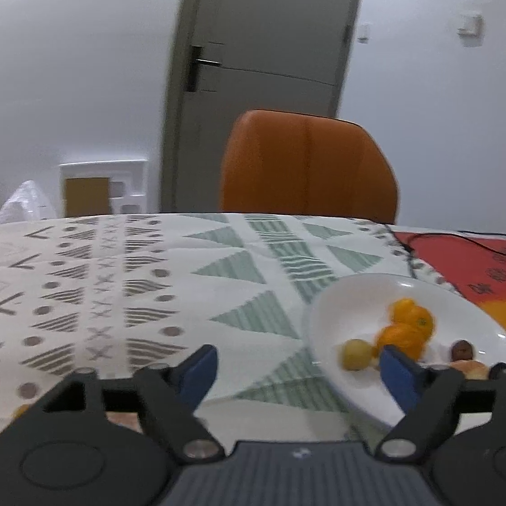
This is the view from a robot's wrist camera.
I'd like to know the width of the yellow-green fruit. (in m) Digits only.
0.026
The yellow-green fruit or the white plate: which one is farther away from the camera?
white plate
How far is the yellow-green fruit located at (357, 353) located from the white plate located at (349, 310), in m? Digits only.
0.060
